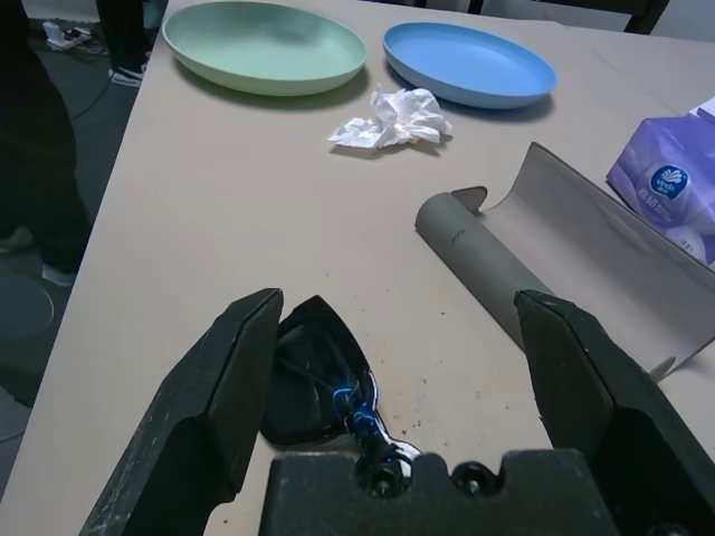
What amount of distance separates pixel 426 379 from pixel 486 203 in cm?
16.1

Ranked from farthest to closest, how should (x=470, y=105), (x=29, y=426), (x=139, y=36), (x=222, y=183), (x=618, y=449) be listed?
1. (x=139, y=36)
2. (x=470, y=105)
3. (x=222, y=183)
4. (x=29, y=426)
5. (x=618, y=449)

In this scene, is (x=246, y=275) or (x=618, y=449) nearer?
(x=618, y=449)

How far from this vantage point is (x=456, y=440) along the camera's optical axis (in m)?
0.188

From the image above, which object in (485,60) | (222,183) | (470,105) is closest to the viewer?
(222,183)

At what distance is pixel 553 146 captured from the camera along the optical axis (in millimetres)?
398

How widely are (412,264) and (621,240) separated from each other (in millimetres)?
121

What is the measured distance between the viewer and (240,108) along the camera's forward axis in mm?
346

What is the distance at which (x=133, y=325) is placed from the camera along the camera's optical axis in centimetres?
19.8

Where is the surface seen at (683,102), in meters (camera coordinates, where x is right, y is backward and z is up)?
(0.414, -0.549, 0.207)

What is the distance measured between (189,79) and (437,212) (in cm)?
24.5

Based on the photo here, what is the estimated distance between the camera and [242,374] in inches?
3.64

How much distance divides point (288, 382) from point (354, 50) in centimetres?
38.0

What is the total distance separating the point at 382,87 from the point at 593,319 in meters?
0.374

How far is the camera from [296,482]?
59 mm

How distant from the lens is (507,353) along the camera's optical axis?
225mm

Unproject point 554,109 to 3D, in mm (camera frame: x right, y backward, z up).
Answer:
(211, -460, 165)

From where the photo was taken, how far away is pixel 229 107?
0.344 m

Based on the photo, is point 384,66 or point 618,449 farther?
point 384,66

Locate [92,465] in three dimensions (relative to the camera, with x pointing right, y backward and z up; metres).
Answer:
(-0.094, -0.156, -0.072)

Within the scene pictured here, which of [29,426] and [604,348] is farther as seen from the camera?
[29,426]

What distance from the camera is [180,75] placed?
367mm

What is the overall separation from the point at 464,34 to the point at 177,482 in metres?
0.577
